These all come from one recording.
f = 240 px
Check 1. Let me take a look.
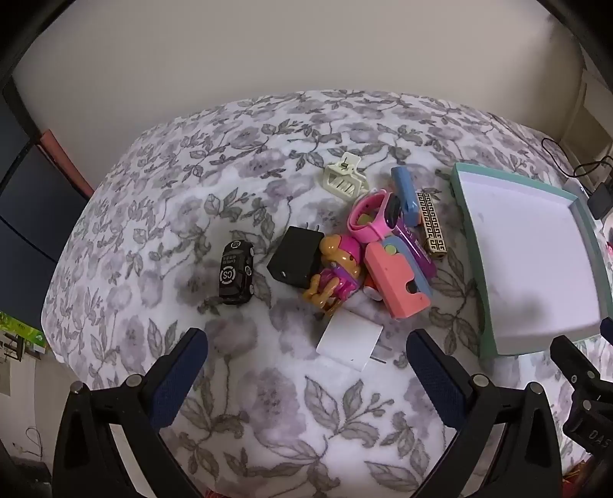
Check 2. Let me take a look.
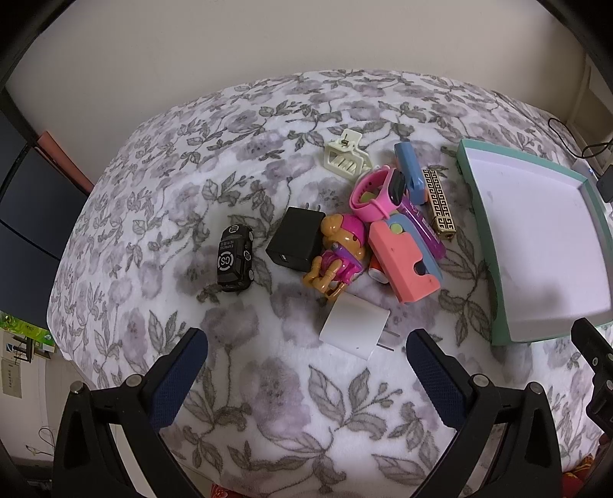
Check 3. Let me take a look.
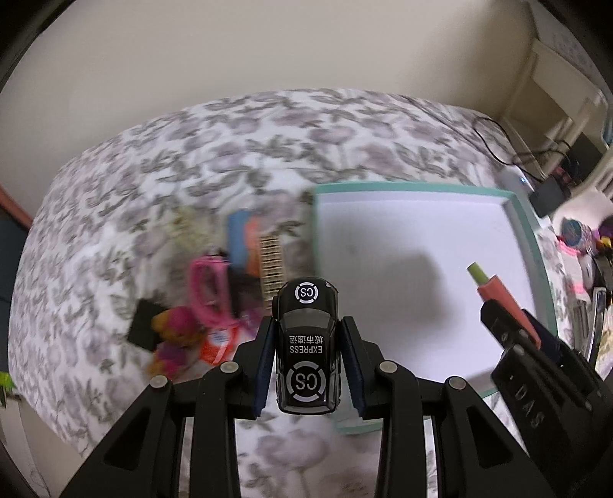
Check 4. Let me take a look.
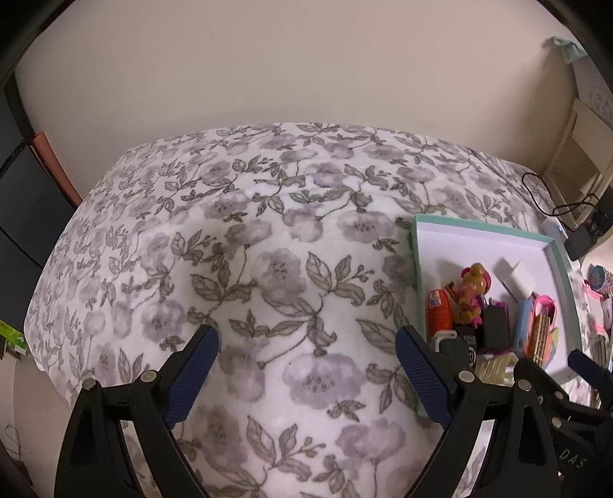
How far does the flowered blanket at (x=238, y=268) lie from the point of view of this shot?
278 millimetres

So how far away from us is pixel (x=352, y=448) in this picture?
166 millimetres

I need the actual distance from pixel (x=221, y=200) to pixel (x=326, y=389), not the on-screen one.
293 millimetres

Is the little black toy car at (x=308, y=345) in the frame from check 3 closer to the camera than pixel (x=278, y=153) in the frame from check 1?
yes

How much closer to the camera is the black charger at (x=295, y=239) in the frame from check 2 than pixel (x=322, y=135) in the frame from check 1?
130 millimetres

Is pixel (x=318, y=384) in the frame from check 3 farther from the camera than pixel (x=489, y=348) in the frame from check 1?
no

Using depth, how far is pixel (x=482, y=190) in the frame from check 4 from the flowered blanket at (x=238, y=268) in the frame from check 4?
421 millimetres

